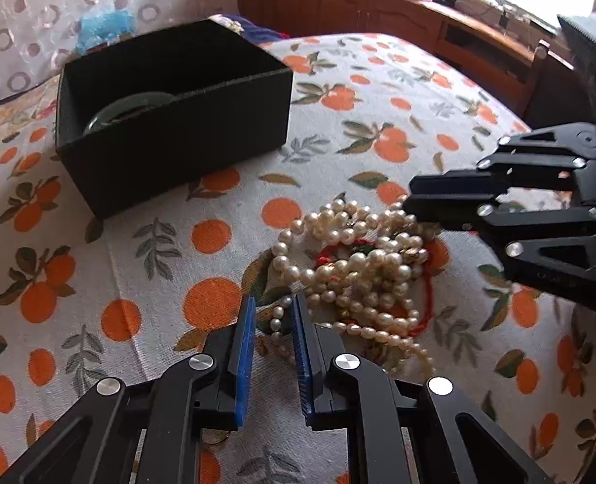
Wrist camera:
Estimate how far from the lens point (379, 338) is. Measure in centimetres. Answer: Its depth is about 12.1 cm.
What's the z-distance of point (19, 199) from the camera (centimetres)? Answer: Point (19, 199) sits about 14.5 cm away.
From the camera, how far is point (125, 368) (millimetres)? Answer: It's 107 mm away.
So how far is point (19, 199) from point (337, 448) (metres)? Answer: My estimate is 0.242 m.
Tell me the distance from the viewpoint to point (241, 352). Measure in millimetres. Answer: 84 mm.
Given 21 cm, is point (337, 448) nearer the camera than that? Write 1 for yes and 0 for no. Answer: 1
